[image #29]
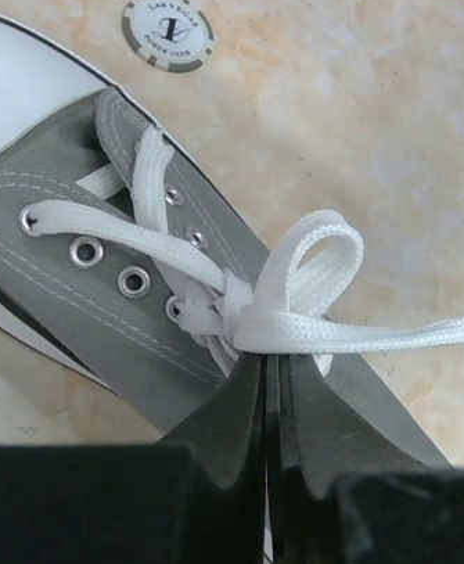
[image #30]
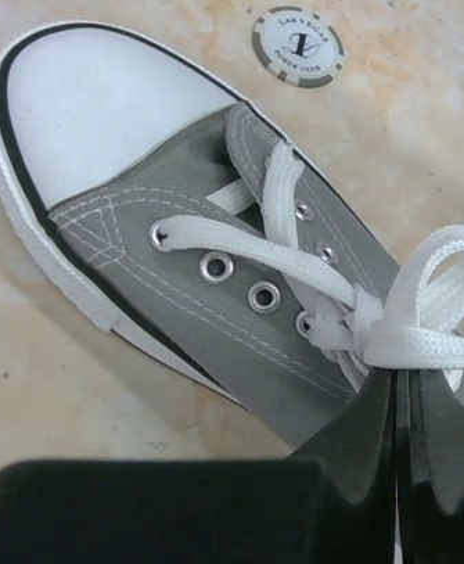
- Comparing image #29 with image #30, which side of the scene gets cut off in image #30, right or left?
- Right
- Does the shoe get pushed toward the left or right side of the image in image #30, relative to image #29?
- Right
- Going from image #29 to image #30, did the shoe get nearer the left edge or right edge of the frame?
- Right edge
